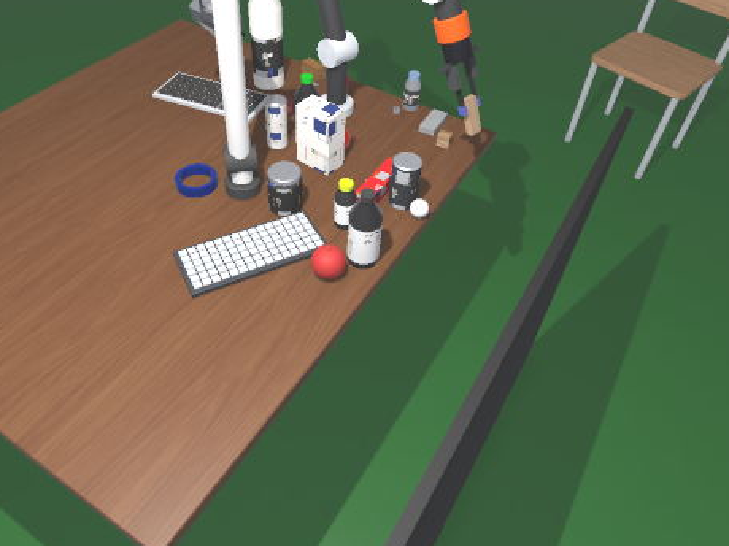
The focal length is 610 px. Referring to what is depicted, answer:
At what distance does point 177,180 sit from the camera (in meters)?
1.386

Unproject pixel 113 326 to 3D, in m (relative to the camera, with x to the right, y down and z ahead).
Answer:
(-0.470, 0.100, 1.135)

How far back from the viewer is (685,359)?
7.188 ft

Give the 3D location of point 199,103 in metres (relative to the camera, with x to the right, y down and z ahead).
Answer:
(-0.449, -0.459, 1.618)

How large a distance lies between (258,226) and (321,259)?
0.201 meters

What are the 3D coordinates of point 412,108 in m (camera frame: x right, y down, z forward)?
(0.132, -0.456, 1.670)

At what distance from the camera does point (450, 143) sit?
1.578 meters

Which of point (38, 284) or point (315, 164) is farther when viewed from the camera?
point (315, 164)

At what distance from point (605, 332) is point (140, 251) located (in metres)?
1.683

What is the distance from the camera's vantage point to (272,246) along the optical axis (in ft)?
4.175

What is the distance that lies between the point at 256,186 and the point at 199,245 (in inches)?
8.15

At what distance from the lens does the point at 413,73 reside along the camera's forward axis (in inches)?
63.43

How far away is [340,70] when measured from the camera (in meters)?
1.536

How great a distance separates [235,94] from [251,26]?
512 mm

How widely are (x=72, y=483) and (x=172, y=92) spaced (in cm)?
108.2

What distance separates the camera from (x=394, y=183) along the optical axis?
1350mm

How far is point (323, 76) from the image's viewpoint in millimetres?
1765

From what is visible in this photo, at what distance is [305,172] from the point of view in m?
1.470

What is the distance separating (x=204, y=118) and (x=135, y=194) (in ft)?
1.094
